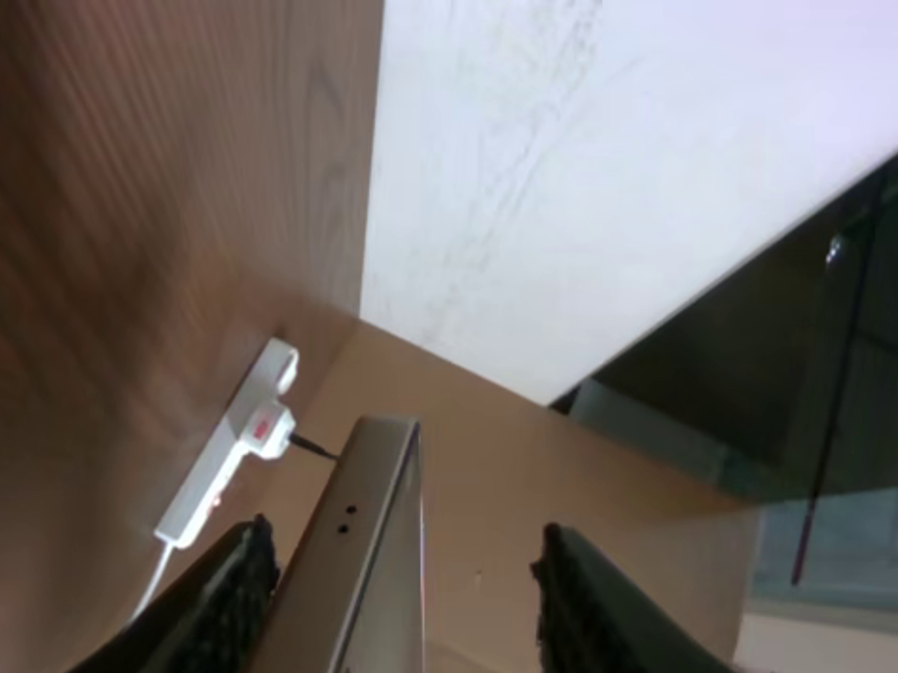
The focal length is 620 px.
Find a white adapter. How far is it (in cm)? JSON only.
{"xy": [254, 429], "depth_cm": 55.5}
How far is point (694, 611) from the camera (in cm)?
94.6
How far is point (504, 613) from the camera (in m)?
0.929
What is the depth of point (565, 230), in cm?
61.6
